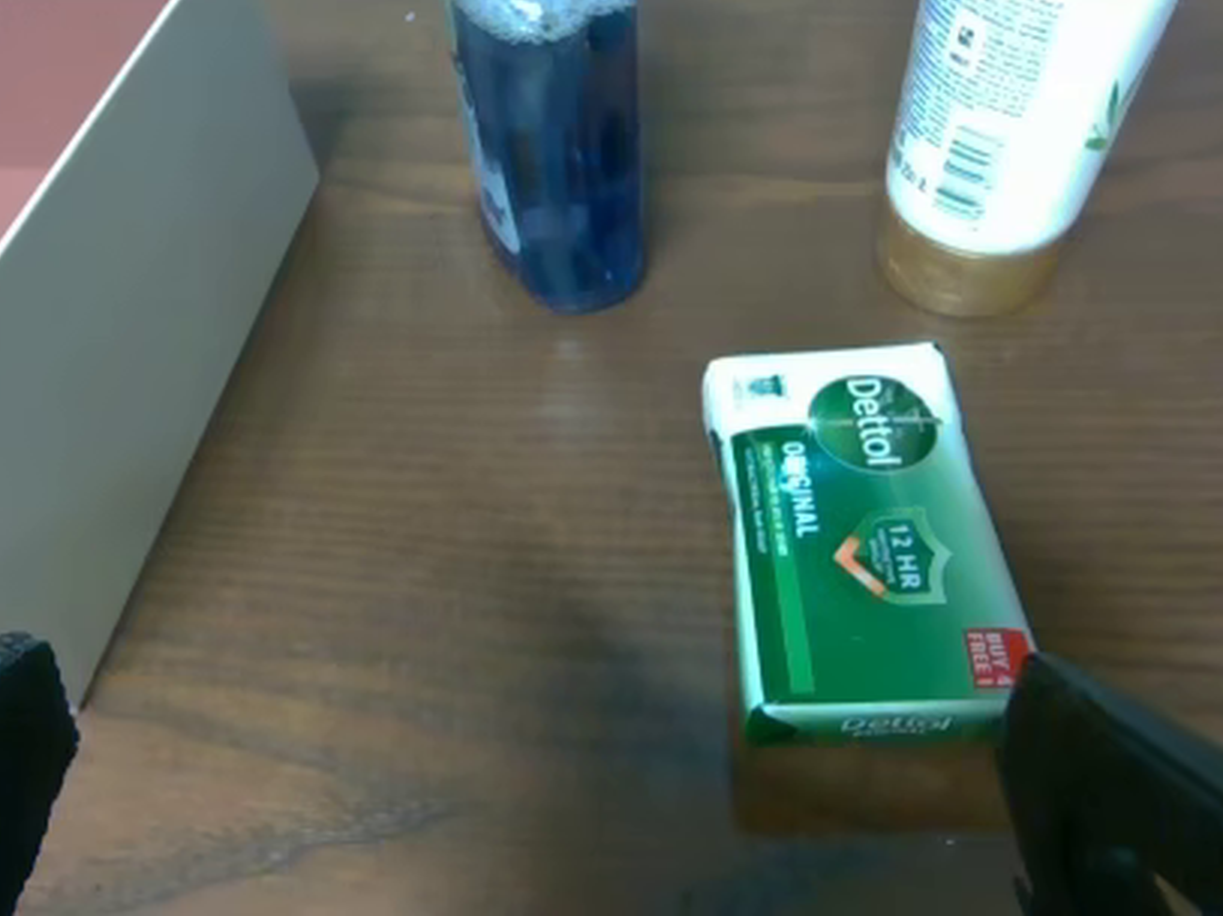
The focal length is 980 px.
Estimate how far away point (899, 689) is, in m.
0.172
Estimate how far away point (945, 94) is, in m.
0.228
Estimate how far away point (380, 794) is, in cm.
20.1
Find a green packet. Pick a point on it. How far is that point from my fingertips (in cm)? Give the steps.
Where the fingertips would meet: pixel (518, 728), depth ≈ 9.5 cm
Green packet: pixel (884, 644), depth ≈ 17.7 cm
Forward = object depth − fingertip depth = 17.7 − 9.5 = 8.2 cm
Right of the fingertips ≈ 6.7 cm
Down from the fingertips ≈ 1.5 cm
Total distance = √(forward² + right² + down²) = √(8.2² + 6.7² + 1.5²) = 10.7 cm
